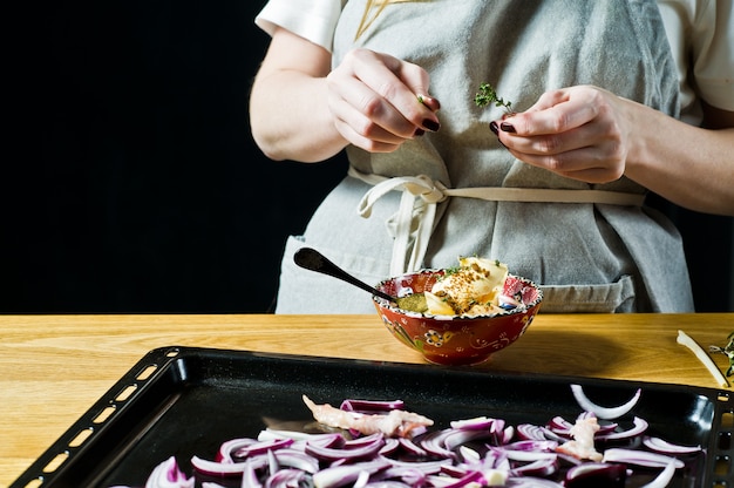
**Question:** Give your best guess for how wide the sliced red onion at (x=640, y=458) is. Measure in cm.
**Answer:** ~1 cm.

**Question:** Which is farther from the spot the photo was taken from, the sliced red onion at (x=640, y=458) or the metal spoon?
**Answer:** The metal spoon.

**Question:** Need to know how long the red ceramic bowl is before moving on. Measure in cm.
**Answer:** ~13 cm.

